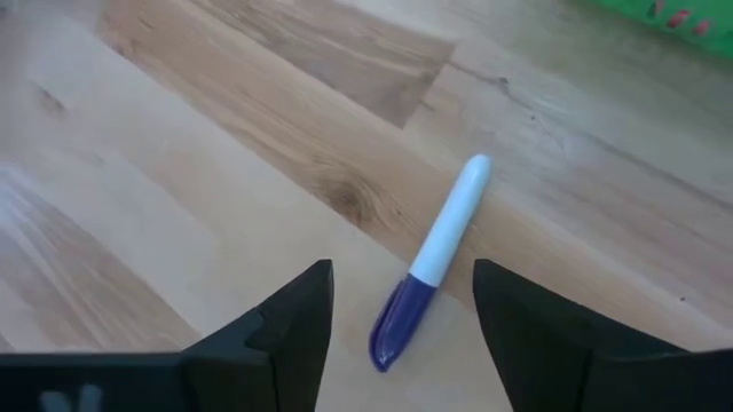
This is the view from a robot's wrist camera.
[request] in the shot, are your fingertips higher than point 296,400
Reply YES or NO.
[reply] YES
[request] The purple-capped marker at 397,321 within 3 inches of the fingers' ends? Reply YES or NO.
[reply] YES
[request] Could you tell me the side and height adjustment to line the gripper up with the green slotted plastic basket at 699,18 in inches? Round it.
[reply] right by 4 inches, up by 3 inches
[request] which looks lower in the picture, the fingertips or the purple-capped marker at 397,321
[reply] the purple-capped marker at 397,321
